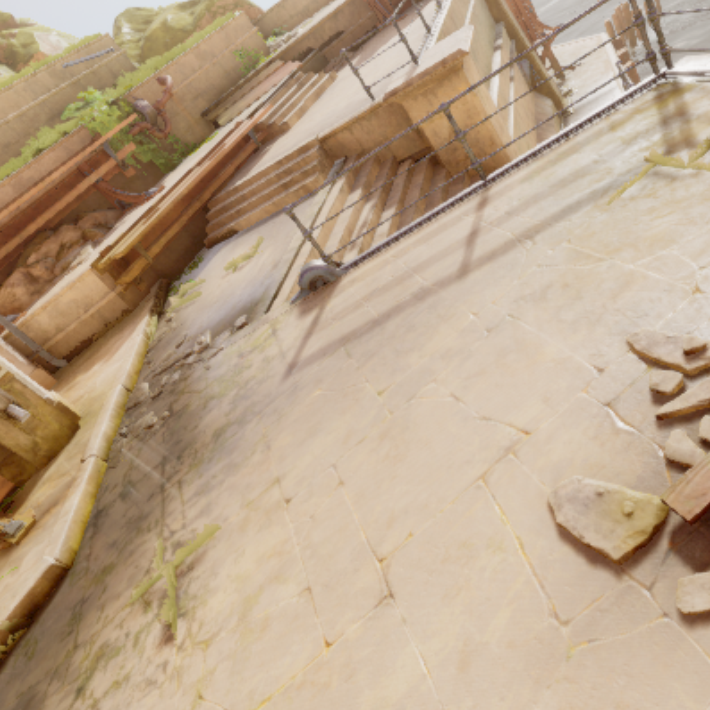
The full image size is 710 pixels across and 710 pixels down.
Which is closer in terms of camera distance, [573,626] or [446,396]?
[573,626]

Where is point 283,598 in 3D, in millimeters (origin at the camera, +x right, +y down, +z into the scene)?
(-427, 1527, 3752)

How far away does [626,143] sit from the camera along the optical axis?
5.06m

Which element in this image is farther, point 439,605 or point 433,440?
point 433,440

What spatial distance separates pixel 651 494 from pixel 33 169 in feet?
45.5

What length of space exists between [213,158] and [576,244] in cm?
948

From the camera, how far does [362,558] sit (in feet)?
11.7

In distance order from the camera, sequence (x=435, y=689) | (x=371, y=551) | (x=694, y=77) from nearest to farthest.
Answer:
(x=435, y=689) < (x=371, y=551) < (x=694, y=77)

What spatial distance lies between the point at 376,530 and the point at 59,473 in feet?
16.5

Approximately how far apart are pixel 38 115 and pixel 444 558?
51.0 ft

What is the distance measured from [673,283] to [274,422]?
351cm

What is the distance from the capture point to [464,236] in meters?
5.69

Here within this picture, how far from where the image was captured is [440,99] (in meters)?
9.37

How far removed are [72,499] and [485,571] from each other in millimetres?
4930

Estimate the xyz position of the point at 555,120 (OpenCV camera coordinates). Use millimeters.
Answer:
(6654, -7742, 17958)

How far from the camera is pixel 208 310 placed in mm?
9064

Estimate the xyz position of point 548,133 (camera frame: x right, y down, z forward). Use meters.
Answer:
(5.97, -6.82, 16.75)

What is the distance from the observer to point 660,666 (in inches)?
86.7

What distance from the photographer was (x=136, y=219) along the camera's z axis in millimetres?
11824

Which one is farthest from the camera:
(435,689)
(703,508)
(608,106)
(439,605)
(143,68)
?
(143,68)

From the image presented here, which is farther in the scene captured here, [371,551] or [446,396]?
[446,396]

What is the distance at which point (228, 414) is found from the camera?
6.06 meters

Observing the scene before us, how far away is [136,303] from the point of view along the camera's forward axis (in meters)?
11.1
